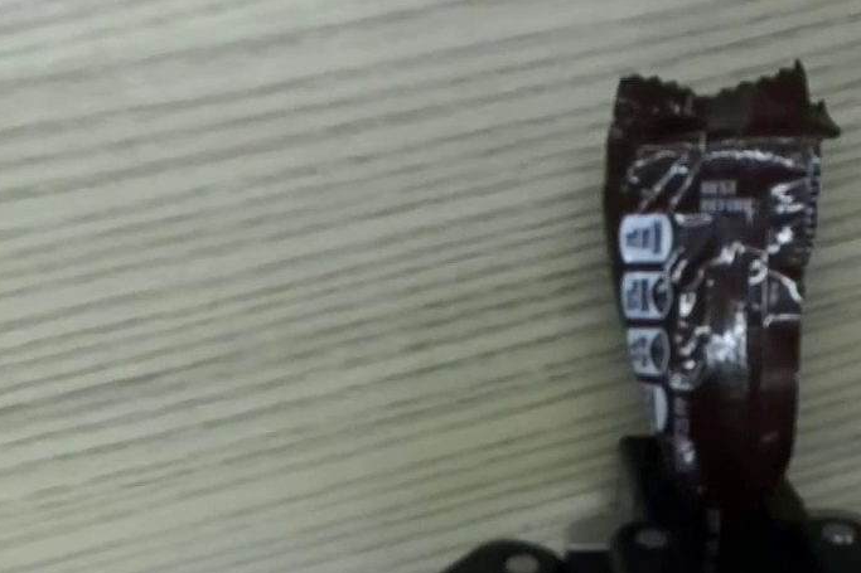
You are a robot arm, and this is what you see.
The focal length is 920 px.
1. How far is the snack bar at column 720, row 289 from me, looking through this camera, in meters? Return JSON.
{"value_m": 0.141}
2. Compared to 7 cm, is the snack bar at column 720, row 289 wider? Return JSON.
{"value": false}
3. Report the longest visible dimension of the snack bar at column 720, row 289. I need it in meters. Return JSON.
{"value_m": 0.062}
